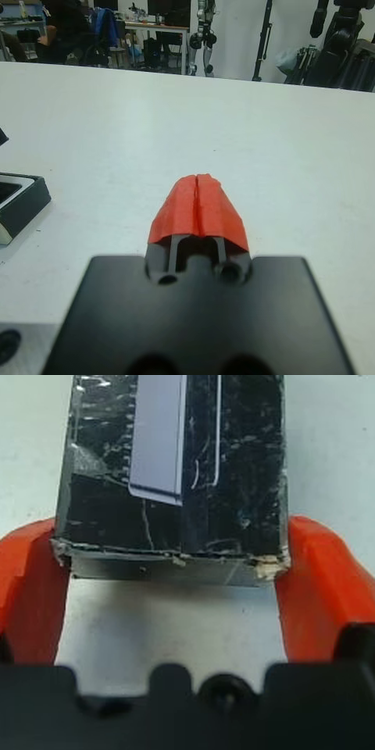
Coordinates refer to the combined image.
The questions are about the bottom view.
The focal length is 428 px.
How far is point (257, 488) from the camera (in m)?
0.11
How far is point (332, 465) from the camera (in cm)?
17.4
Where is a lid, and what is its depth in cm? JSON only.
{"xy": [176, 398], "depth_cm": 11.2}
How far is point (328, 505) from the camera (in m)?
0.16
